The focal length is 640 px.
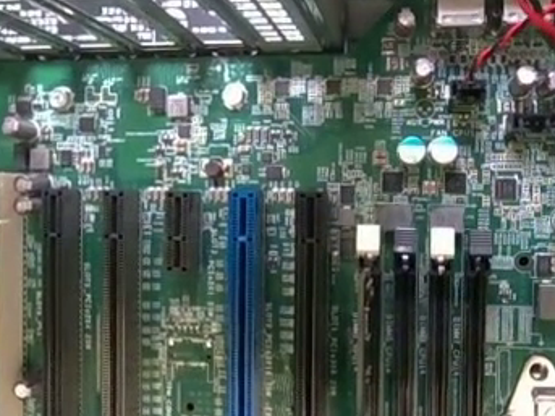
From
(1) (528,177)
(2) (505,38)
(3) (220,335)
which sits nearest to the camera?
(2) (505,38)

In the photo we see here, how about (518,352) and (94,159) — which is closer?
(518,352)

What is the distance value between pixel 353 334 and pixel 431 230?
1.66 inches

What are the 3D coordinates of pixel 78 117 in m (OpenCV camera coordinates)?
(-0.065, -0.030, 0.213)

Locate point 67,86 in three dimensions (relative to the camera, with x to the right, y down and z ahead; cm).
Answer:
(-6.9, -4.0, 21.4)

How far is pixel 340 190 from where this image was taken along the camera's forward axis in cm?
19.6

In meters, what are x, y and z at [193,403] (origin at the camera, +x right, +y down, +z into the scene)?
(-0.027, 0.063, 0.207)

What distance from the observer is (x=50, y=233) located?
8.02 inches

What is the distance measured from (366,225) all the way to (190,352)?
0.07 meters

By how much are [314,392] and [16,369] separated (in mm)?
98

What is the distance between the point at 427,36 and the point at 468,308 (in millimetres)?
82

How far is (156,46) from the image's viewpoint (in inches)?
7.88

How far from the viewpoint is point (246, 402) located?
0.19 meters

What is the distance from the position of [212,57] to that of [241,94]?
16mm

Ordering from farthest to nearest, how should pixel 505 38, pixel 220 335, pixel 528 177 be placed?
pixel 220 335 → pixel 528 177 → pixel 505 38

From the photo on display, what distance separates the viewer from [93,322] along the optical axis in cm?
21.3

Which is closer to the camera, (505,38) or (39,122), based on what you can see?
(505,38)

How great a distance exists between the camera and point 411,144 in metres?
0.18

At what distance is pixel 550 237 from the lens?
18.3cm

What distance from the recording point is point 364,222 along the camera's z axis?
19.4 cm

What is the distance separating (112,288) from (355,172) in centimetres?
8.4

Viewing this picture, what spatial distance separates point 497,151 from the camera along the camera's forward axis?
186mm

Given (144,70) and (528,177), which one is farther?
(144,70)
